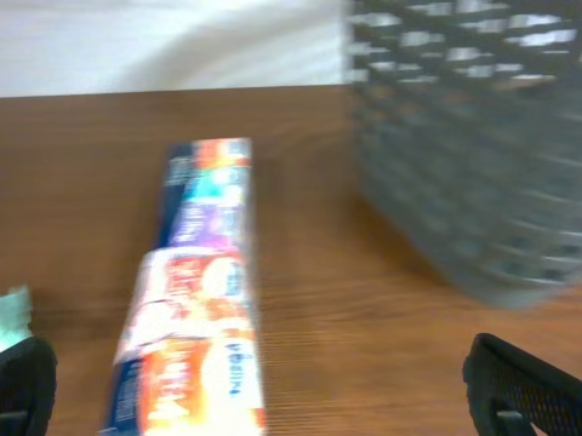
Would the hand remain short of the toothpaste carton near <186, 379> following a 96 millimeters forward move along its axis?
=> Nope
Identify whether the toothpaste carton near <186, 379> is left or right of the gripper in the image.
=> Left
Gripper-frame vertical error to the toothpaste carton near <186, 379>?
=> Down: 82 millimeters
